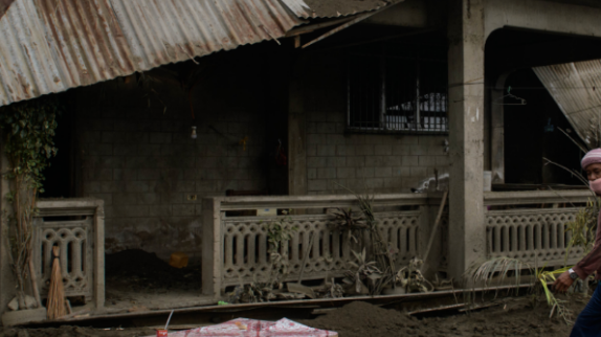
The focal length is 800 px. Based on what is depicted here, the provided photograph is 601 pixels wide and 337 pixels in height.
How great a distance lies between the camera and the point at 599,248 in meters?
5.29

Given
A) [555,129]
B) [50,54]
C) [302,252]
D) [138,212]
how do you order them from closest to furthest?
[50,54], [302,252], [138,212], [555,129]

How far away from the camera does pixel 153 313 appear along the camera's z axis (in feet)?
24.9

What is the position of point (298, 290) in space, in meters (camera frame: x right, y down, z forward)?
(0.00, 1.23, 8.26)

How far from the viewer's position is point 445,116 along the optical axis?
12222mm

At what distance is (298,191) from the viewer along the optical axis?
35.9 ft

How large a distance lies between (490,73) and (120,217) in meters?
6.15

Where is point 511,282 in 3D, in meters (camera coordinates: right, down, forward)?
(2.35, 1.27, 8.80)

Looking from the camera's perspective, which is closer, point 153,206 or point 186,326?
point 186,326

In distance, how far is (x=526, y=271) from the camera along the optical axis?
9304mm

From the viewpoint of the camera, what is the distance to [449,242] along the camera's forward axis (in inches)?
351

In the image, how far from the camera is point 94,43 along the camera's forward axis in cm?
730

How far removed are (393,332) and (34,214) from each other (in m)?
3.38

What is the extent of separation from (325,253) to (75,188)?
3.46 metres

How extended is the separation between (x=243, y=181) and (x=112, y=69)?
4.35 m

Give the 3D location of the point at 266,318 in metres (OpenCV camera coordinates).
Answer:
(-0.31, 1.44, 7.91)

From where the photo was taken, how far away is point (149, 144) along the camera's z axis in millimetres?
10524

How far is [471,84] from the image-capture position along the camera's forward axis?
857 centimetres

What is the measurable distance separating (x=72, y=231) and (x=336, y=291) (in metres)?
2.62

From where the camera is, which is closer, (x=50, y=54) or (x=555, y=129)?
(x=50, y=54)

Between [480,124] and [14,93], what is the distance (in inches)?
184

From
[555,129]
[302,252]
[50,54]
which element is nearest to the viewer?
[50,54]

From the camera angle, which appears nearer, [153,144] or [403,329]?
[403,329]
